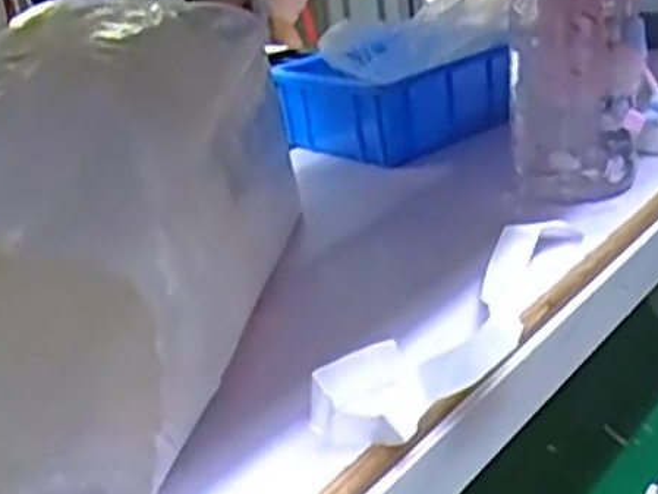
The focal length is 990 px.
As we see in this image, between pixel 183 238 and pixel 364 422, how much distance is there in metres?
0.106

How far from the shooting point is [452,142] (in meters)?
0.768

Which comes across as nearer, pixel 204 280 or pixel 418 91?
pixel 204 280

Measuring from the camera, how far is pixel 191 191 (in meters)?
0.428

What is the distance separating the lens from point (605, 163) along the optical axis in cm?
60.1

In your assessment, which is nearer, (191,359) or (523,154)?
(191,359)

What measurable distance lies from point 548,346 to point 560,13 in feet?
0.695

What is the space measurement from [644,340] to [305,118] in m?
0.368

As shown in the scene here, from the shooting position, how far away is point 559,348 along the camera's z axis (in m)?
0.484

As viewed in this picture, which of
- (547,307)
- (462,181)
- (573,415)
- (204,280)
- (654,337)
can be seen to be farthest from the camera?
(654,337)

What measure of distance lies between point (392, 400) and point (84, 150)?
0.522ft

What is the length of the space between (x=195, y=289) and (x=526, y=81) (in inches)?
11.22

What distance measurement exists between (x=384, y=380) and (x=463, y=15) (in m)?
0.400

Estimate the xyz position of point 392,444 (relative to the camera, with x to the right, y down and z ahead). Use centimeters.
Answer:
(2.6, 8.0, 40.3)

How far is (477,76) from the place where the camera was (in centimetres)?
75.3

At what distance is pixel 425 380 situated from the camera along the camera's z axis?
1.369ft

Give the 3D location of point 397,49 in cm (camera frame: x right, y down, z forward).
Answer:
(5.3, -15.2, 76.2)

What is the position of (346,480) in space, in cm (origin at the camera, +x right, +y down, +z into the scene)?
(0.7, 9.1, 38.9)

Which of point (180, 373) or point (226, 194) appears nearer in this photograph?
point (180, 373)

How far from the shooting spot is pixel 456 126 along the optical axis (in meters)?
0.766

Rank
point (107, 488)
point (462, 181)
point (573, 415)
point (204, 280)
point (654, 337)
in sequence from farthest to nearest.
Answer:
point (654, 337), point (573, 415), point (462, 181), point (204, 280), point (107, 488)

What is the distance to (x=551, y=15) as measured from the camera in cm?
58.1

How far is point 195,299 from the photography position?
0.416 meters
